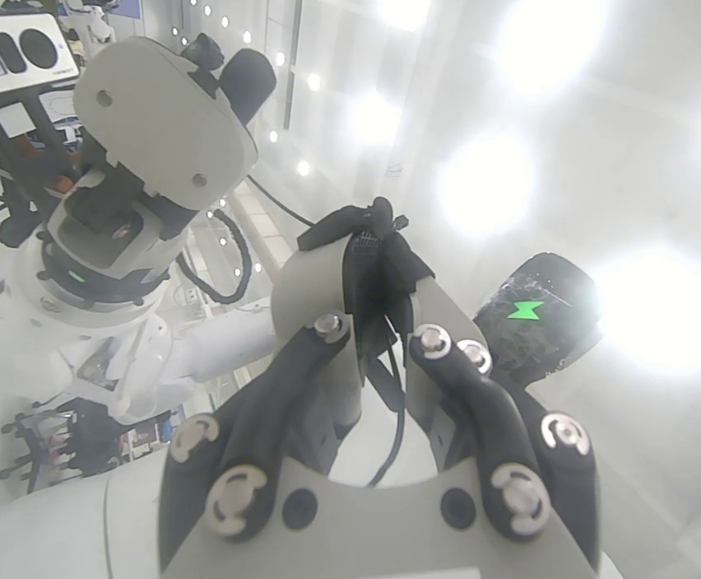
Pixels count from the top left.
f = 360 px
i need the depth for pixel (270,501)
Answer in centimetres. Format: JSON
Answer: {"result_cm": 7.1}
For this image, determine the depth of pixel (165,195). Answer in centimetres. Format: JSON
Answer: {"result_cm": 16.0}
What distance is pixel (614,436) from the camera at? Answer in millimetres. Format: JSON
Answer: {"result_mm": 2617}
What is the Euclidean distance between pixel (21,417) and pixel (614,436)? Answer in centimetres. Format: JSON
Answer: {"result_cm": 403.9}
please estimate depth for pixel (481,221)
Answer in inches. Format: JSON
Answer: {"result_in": 117.8}
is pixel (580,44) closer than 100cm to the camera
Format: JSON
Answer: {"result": false}
